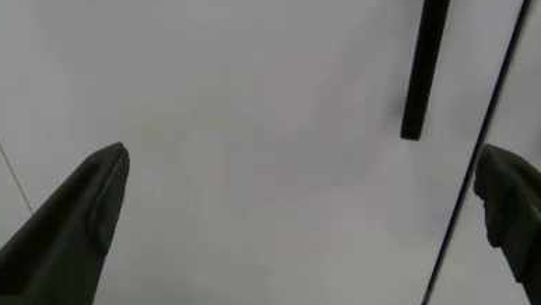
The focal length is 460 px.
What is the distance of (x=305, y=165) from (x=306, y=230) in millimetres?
59

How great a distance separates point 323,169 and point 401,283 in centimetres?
11.1

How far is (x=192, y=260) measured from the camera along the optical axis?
0.43 meters

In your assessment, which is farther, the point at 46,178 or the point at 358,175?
the point at 46,178

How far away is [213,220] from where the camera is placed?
1.258ft

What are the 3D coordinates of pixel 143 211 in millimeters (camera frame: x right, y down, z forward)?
(-114, 54, 411)

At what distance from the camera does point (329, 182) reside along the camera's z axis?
0.32 meters

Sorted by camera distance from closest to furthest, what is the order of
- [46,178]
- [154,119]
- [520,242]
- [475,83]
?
[520,242], [475,83], [154,119], [46,178]

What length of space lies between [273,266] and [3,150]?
27.5 cm

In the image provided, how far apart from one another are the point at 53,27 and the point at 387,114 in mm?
235

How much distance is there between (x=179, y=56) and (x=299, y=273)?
199 mm

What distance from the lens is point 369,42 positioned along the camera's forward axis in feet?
0.83

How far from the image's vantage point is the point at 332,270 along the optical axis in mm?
361

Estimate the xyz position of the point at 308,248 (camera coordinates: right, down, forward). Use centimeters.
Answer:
(3.0, 7.6, 35.9)

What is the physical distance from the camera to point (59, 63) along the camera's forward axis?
341 millimetres

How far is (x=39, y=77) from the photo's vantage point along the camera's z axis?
35.7 centimetres

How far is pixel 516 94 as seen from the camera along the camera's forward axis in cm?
24.0

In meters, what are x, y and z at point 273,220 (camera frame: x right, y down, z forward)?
(0.003, 0.053, 0.357)

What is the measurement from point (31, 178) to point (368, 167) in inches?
12.91

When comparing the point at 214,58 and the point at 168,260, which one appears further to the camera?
the point at 168,260

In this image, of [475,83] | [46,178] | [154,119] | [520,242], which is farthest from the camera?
[46,178]

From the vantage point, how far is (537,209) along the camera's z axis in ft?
0.30

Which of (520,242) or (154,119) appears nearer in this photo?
(520,242)
